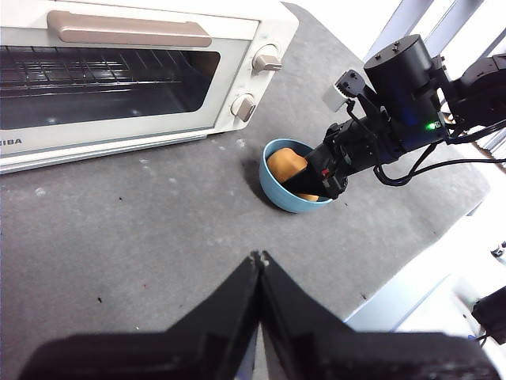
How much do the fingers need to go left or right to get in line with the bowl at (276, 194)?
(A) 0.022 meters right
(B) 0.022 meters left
A
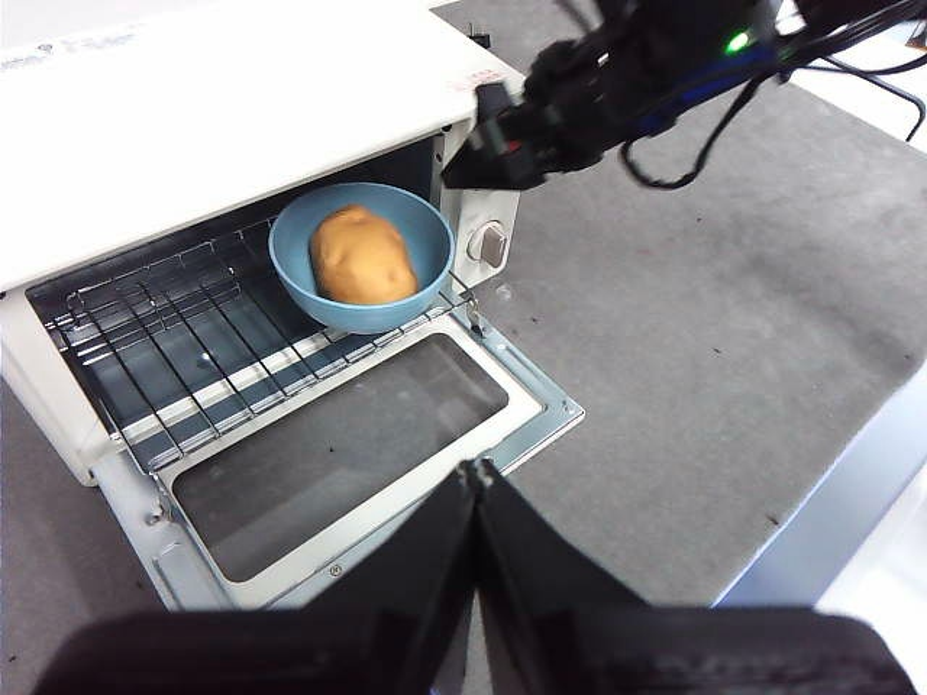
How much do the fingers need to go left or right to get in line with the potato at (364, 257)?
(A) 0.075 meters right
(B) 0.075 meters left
B
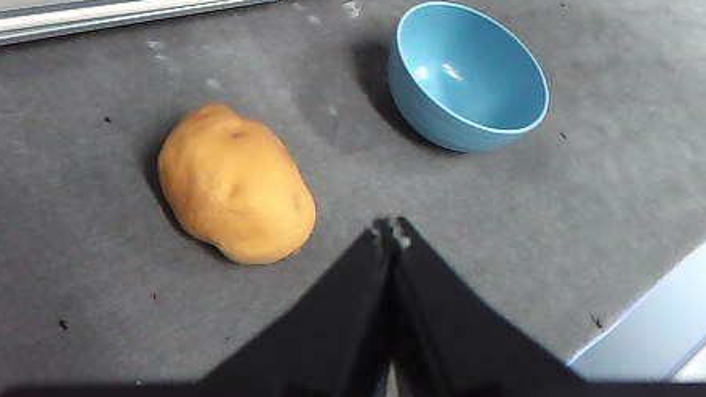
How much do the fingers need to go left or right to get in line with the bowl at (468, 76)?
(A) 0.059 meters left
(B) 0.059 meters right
B
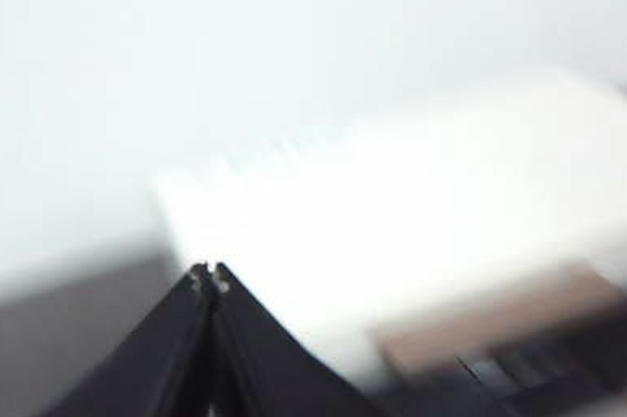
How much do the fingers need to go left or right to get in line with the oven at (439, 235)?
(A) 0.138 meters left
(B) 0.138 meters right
B
